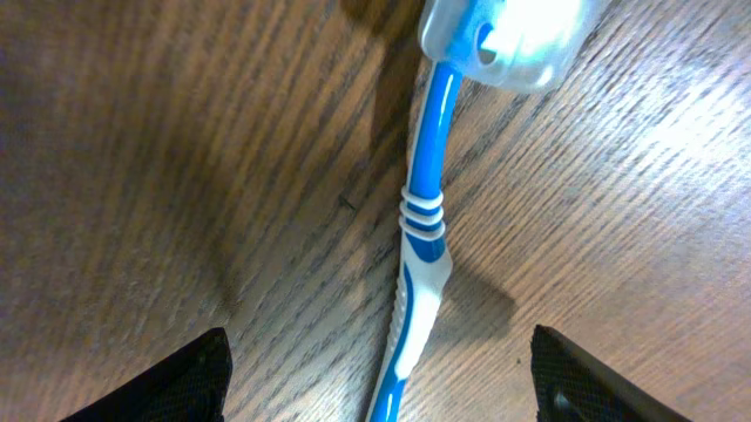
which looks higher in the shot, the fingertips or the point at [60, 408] the fingertips
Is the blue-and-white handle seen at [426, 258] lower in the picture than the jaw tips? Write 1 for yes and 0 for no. 0
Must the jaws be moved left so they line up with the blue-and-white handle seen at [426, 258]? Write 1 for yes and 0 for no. 0
